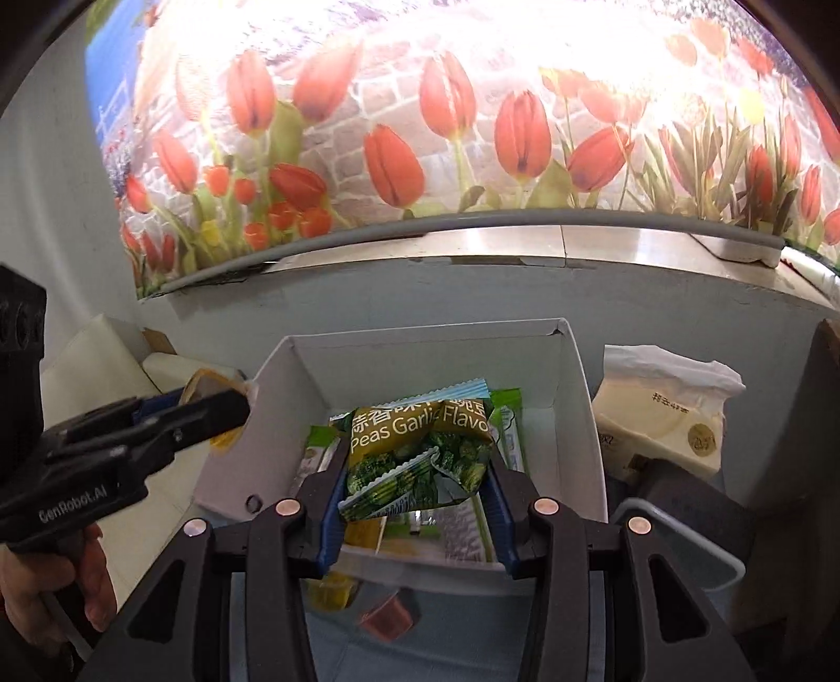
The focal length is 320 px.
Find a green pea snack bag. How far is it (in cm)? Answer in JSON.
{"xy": [421, 455], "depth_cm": 9.9}
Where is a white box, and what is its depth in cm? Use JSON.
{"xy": [316, 377], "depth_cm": 36.9}
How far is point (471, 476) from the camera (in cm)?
9.6
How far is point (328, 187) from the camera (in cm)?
34.2
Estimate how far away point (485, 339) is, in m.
0.29
